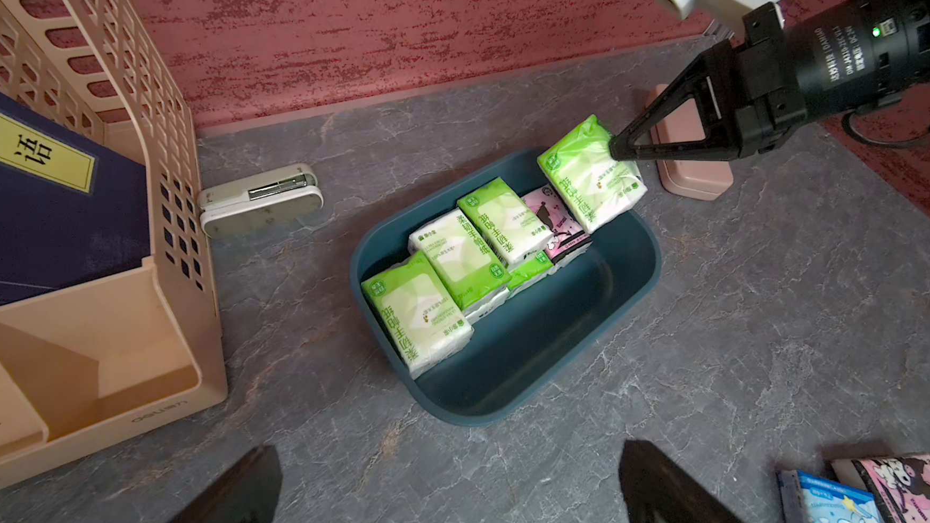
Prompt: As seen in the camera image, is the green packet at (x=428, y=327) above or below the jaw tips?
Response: In the camera image, the green packet at (x=428, y=327) is above the jaw tips.

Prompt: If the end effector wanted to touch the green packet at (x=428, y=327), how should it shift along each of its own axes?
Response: It's 1.6 cm to the left, 6.8 cm down and 14.3 cm forward.

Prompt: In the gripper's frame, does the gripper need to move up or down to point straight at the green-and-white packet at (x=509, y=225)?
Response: Shift down.

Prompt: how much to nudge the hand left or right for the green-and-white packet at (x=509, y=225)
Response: From here, 5.0 cm to the right.

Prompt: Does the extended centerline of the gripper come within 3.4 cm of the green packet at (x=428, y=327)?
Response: nope

